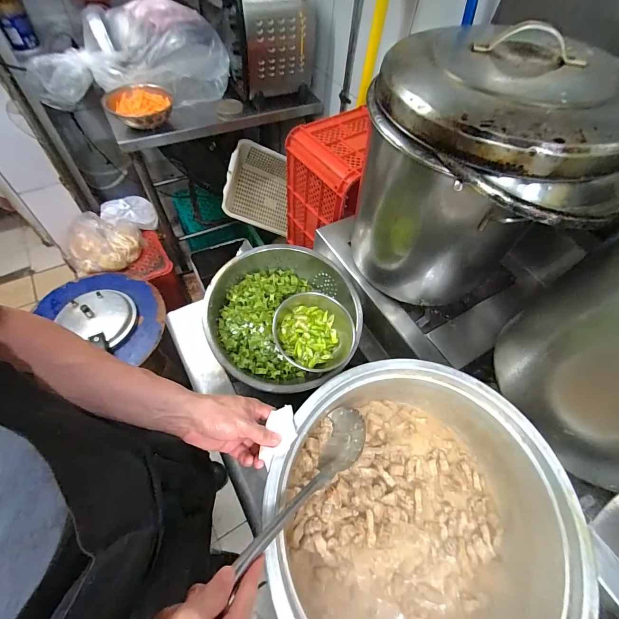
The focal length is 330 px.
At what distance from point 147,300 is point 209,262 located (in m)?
0.267

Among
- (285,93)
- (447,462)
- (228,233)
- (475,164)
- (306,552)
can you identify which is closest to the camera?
(475,164)

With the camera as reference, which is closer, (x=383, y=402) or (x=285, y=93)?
(x=383, y=402)

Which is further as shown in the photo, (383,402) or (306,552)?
(383,402)

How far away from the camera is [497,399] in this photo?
1.762 ft

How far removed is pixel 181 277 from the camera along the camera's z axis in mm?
1592

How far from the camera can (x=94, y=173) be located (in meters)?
1.664

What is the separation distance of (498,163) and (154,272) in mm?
1397

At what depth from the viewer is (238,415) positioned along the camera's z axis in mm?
449

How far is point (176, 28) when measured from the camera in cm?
112.2

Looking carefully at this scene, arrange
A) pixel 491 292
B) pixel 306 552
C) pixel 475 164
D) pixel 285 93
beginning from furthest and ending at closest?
pixel 285 93 > pixel 491 292 > pixel 306 552 > pixel 475 164

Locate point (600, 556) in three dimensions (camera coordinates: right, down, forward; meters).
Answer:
(0.459, 0.389, 0.519)

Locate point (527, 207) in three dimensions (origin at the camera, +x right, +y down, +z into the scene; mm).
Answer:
(272, -127, 410)

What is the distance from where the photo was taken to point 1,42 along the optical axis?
1.109 metres

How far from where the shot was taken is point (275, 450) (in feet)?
1.555

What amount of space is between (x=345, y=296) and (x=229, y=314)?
260 mm

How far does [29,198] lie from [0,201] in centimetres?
47.9

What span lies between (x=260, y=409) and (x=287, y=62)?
1.227 meters

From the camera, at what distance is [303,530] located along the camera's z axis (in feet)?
1.747

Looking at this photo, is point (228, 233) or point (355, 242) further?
point (228, 233)

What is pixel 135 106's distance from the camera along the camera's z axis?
1115 mm

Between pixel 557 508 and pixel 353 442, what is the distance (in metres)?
0.293

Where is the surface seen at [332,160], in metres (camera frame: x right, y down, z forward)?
(0.066, -0.428, 0.946)
